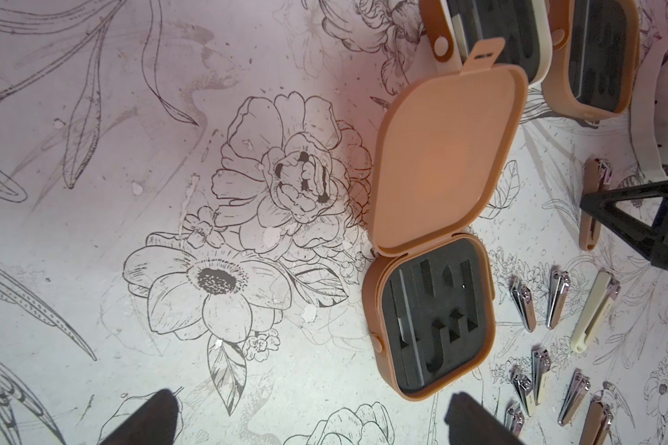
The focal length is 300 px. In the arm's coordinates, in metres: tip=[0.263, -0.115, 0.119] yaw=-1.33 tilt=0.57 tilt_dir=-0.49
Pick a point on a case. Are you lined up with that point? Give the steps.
Case: pixel (451, 122)
Where the gripper would land: (247, 312)
Error right in the picture ≈ 0.112 m
Error up in the picture ≈ 0.111 m
Picture right, in the arm's axes = (cos(yaw), sin(yaw)) = (cos(-1.33), sin(-1.33)) = (0.238, -0.971)
Picture up, in the arm's axes = (-sin(yaw), cos(yaw)) = (0.971, 0.238)
Move = error right × picture right + error up × picture up = 0.112 × (0.238, -0.971) + 0.111 × (0.971, 0.238) = (0.134, -0.082) m
New position = tip + move = (0.263, -0.115) + (0.134, -0.082) = (0.397, -0.197) m
Length of the move = √(0.134² + (-0.082)²) = 0.157 m
Lined up (within 0.02 m)? 0.157 ≥ 0.02, so no
